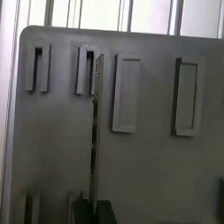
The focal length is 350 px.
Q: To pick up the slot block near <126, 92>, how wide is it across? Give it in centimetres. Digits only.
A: 1.8
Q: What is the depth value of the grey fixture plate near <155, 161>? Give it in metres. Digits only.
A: 0.267
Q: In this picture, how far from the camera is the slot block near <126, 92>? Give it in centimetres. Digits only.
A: 25.8
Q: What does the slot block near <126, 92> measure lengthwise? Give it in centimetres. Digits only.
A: 5.8
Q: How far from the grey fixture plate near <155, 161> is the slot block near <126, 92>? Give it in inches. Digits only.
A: 2.3
